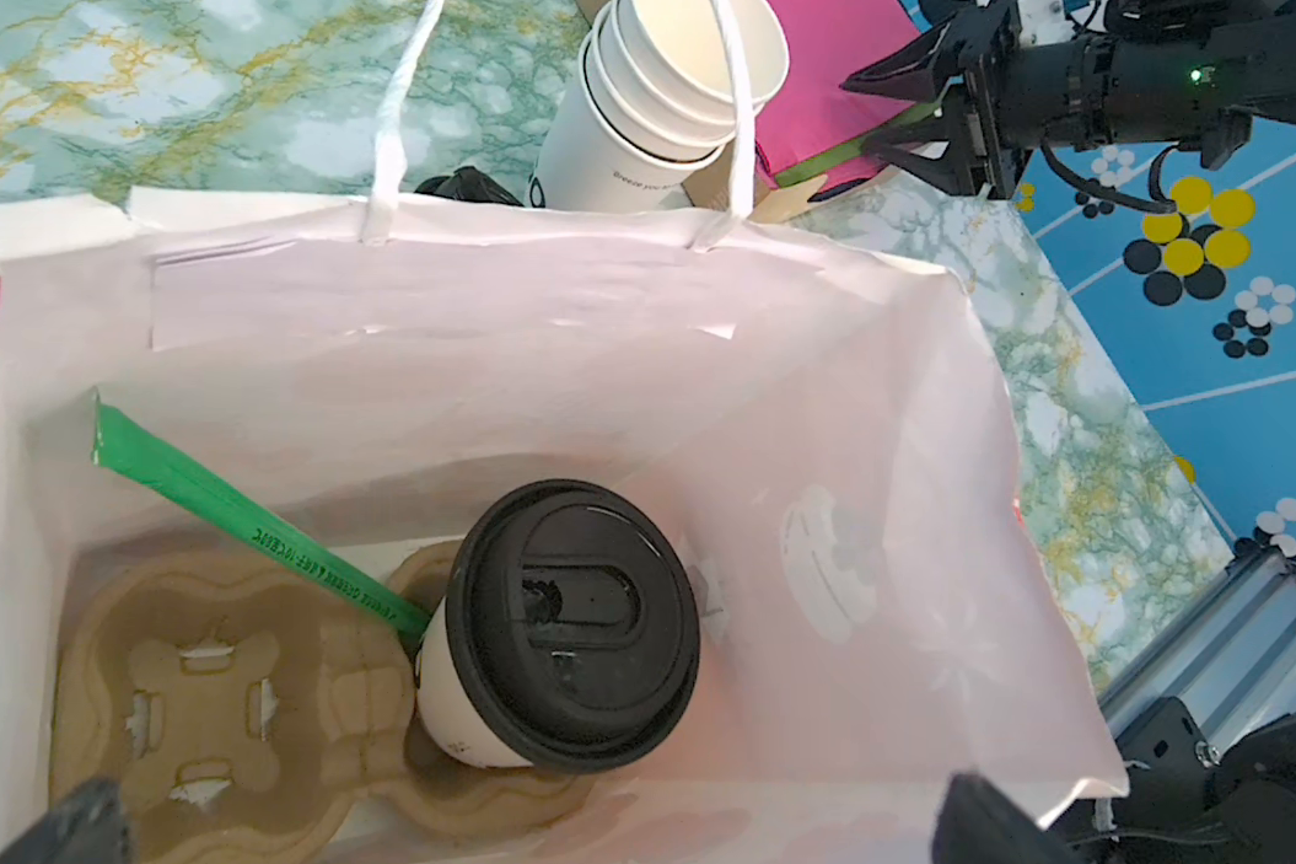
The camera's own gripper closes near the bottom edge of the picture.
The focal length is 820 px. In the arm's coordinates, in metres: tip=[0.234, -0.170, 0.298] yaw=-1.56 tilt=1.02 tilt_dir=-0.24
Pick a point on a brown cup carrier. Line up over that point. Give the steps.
Brown cup carrier: pixel (235, 697)
Spot straight below the gripper: (253, 827)
Offset right in the image ≈ -0.010 m
Offset up in the image ≈ 0.044 m
Image right, in the arm's axes = (cos(yaw), sin(yaw)) = (cos(-1.56), sin(-1.56)) = (0.011, -1.000)
Image up, in the arm's axes = (-sin(yaw), cos(yaw)) = (1.000, 0.011)
Move = offset right × image right + offset up × image up = -0.010 × (0.011, -1.000) + 0.044 × (1.000, 0.011) = (0.044, 0.010) m
Goal = tip + move = (0.234, -0.170) + (0.044, 0.010) = (0.278, -0.160) m
Length of the move = √(0.044² + 0.010²) = 0.045 m
Lined up already (within 0.02 m)? 0.045 ≥ 0.02, so no
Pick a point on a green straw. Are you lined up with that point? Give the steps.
Green straw: pixel (128, 451)
Spot straight below the gripper: (253, 827)
Offset right in the image ≈ -0.055 m
Offset up in the image ≈ 0.070 m
Image right, in the arm's axes = (cos(yaw), sin(yaw)) = (cos(-1.56), sin(-1.56)) = (0.011, -1.000)
Image up, in the arm's axes = (-sin(yaw), cos(yaw)) = (1.000, 0.011)
Move = offset right × image right + offset up × image up = -0.055 × (0.011, -1.000) + 0.070 × (1.000, 0.011) = (0.069, 0.056) m
Goal = tip + move = (0.234, -0.170) + (0.069, 0.056) = (0.303, -0.114) m
Length of the move = √(0.069² + 0.056²) = 0.089 m
Lined up (within 0.02 m)? 0.089 ≥ 0.02, so no
